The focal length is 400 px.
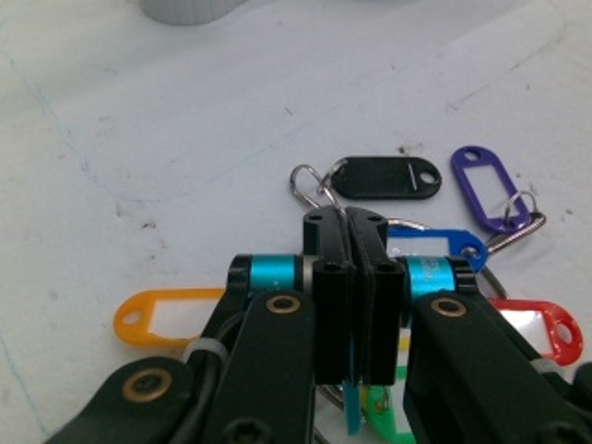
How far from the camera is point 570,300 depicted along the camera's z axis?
148mm

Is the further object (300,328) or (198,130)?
(198,130)

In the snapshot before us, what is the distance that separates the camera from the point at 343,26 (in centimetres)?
23.2

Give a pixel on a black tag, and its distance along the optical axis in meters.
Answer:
(387, 176), 0.173 meters

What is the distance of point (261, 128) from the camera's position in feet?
0.623

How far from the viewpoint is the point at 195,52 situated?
21.7cm

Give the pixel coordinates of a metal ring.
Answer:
[309,182]

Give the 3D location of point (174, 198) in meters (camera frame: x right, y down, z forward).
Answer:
(-0.050, -0.010, 0.169)

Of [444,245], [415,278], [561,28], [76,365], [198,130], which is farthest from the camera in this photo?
[561,28]

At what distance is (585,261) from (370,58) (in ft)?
0.467

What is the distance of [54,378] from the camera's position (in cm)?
13.2

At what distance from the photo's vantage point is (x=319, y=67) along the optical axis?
21.2 cm

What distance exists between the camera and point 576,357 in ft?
0.442

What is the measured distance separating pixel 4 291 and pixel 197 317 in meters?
0.072

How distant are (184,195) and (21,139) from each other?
0.275ft

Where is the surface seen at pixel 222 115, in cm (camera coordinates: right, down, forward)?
(-3.5, -5.1, 19.3)

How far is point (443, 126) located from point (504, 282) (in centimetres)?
8.1

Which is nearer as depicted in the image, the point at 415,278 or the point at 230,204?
the point at 415,278

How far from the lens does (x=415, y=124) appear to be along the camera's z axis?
0.633 feet
